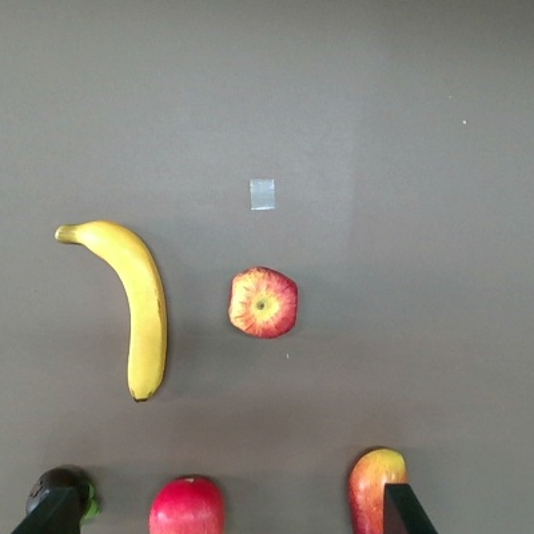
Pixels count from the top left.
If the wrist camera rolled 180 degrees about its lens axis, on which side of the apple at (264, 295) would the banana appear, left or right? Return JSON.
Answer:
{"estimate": "right"}
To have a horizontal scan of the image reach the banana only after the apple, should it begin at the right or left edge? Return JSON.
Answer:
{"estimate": "right"}
